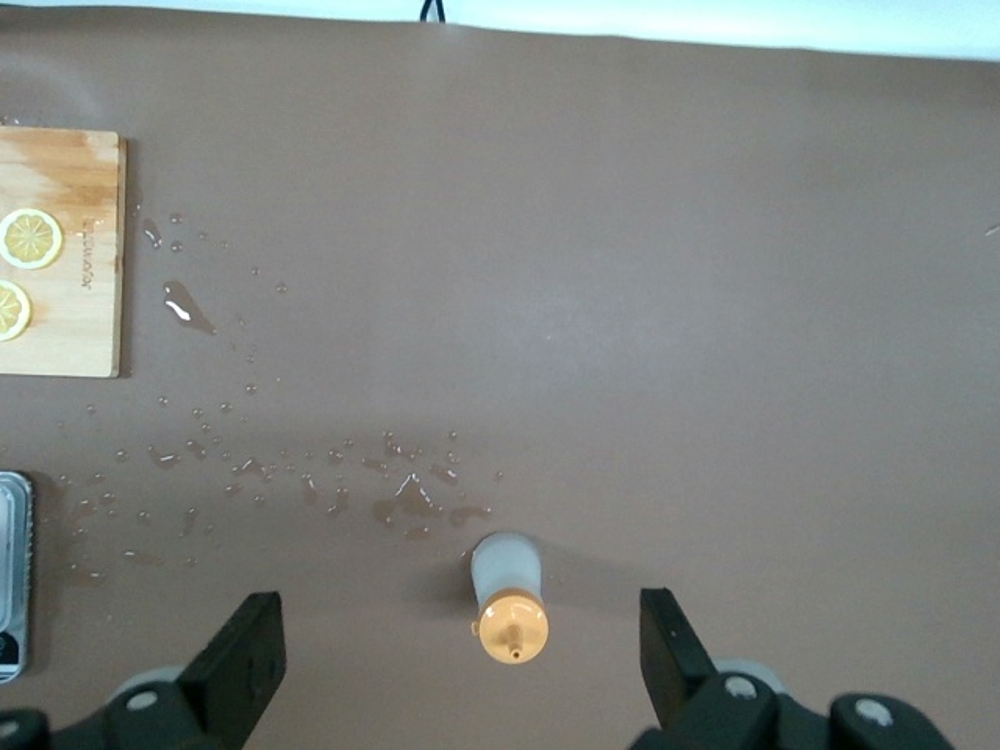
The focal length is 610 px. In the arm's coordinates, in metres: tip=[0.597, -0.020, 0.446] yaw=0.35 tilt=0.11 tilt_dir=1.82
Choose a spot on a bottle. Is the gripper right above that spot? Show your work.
Bottle: at (503, 564)
Where the gripper would land: (484, 435)
Error right in the image ≈ 0.017 m
Error up in the image ≈ -0.113 m
Image right, in the arm's axes = (cos(yaw), sin(yaw)) = (cos(0.35), sin(0.35)) = (0.939, 0.343)
Image up, in the arm's axes = (-sin(yaw), cos(yaw)) = (-0.343, 0.939)
Move = error right * image right + error up * image up = 0.017 * (0.939, 0.343) + (-0.113) * (-0.343, 0.939) = (0.055, -0.100) m
Goal = tip + move = (0.597, -0.020) + (0.055, -0.100) = (0.652, -0.120) m
Length of the move = sqrt(0.055^2 + (-0.100)^2) = 0.114 m
Lined up (within 0.02 m)? 0.114 >= 0.02, so no
